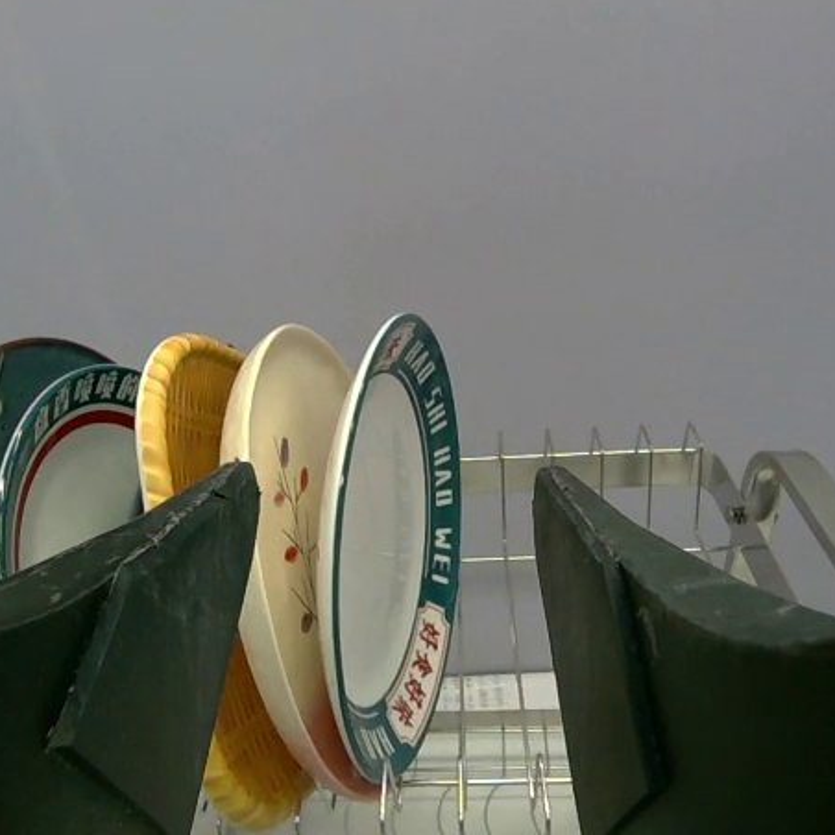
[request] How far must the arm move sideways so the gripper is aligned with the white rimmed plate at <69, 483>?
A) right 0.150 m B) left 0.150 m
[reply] B)
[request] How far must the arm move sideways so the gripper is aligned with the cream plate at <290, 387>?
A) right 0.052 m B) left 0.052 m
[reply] B)
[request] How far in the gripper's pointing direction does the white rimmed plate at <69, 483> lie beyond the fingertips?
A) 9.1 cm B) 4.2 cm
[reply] A)
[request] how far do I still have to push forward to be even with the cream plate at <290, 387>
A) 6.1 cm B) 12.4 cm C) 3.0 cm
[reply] B)
